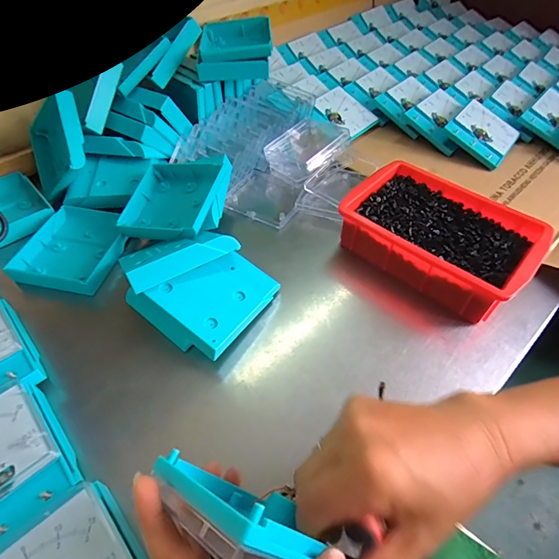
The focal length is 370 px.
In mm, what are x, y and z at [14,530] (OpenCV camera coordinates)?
(-178, 168, 248)

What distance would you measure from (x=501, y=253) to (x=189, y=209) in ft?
1.165

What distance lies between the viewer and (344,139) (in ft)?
1.750

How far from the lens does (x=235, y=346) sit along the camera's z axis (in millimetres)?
378

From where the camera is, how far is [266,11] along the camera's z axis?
67.6 cm

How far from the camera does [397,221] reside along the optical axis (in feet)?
1.431

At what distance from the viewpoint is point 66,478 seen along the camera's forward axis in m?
0.271

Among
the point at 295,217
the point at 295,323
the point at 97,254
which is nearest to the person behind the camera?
the point at 295,323

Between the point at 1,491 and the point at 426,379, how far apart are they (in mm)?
353

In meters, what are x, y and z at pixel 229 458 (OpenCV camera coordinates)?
(-0.042, 0.152, 0.313)

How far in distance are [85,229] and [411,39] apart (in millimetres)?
755

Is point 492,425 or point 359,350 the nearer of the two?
point 492,425

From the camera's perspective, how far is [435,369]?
0.359 meters

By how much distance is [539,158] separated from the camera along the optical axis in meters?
0.565

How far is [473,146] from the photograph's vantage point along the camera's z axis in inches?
21.76

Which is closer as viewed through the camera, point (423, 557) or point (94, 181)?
point (423, 557)

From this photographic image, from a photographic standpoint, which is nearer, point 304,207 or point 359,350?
point 359,350

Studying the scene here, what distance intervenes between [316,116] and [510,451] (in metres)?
0.523

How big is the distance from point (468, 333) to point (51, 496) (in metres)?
0.392

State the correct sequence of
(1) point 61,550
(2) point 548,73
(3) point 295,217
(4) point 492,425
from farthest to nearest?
(2) point 548,73 → (3) point 295,217 → (1) point 61,550 → (4) point 492,425

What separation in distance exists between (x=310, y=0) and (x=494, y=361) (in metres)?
0.746

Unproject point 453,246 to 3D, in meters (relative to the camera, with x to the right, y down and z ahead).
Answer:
(0.199, -0.037, 0.424)

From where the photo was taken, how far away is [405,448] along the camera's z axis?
0.189 meters
